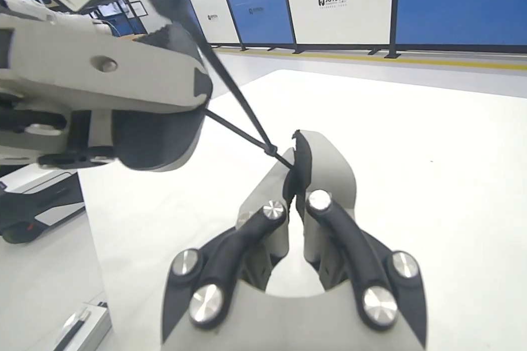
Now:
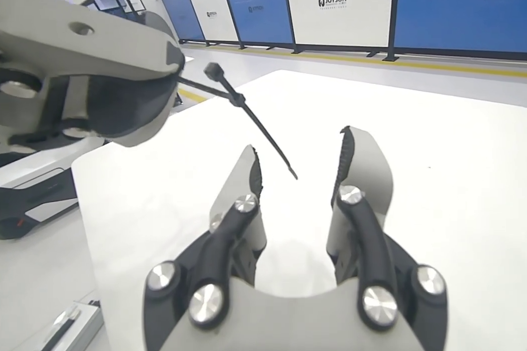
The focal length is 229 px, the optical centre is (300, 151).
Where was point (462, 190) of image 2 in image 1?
[464, 183]
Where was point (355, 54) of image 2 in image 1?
[357, 52]
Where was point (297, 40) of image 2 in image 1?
[298, 40]
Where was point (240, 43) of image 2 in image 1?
[241, 45]
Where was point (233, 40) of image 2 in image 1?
[234, 42]
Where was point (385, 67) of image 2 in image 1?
[387, 64]
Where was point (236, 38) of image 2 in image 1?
[237, 40]
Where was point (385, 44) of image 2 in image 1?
[387, 41]
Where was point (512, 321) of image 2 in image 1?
[517, 313]
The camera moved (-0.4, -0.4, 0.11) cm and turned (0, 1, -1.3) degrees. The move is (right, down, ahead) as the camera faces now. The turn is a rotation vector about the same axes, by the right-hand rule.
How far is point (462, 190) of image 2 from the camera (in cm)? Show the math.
Match in image 1: (464, 183)
Lens distortion: small
Corrected for the turn = (464, 183) rotated by (0, -1, 1.3) degrees = (457, 186)
Disparity in x = 457 - 462 = -5 px, too small to triangulate
Estimated depth: about 26.3 cm
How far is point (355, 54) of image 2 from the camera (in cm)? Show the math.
Match in image 1: (357, 52)
Lens distortion: small
Corrected for the turn = (357, 52) rotated by (0, -1, 1.3) degrees = (355, 54)
Disparity in x = 355 - 355 = 0 px, too small to triangulate
Estimated depth: about 246.5 cm
